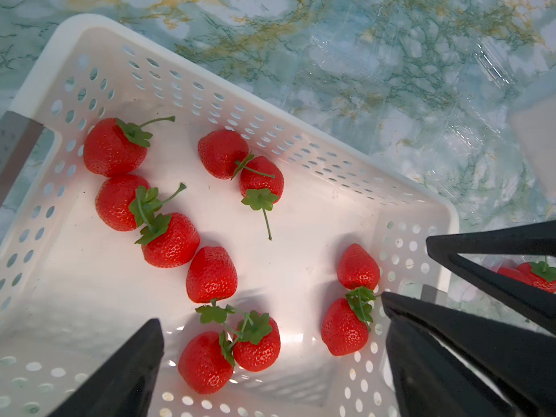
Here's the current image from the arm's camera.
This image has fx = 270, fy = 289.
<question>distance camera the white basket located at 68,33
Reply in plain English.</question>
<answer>The white basket located at 68,33 sits about 14.9 cm away.</answer>
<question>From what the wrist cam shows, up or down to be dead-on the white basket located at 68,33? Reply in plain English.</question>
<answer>Go up.</answer>
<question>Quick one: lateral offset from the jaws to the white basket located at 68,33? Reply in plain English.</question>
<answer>It's 11.2 cm to the left.</answer>
